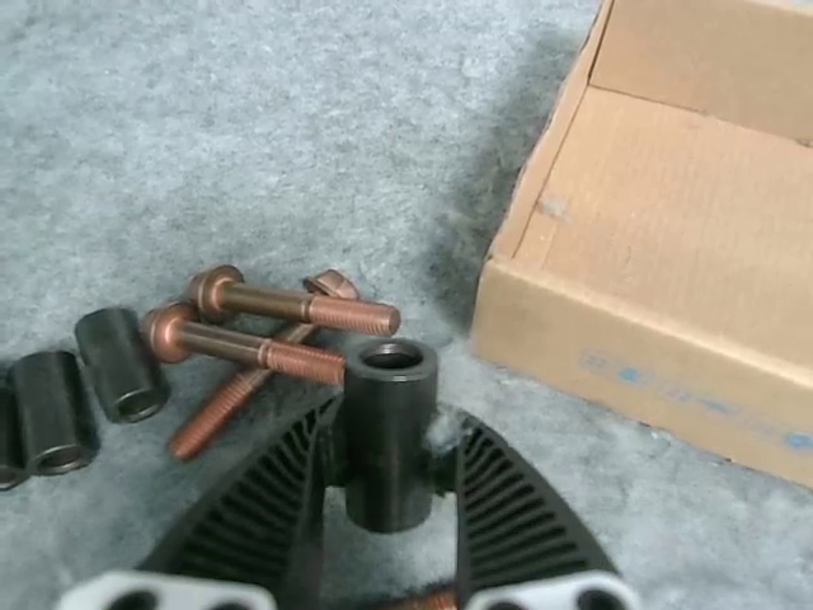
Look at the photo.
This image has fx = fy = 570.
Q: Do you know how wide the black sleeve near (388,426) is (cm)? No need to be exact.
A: 2cm.
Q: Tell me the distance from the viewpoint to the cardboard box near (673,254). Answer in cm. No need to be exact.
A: 21cm.
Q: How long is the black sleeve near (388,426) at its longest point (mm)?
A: 40mm.
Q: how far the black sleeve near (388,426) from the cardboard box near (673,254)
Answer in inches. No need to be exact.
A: 6in.
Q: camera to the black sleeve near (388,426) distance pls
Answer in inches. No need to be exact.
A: 4in.
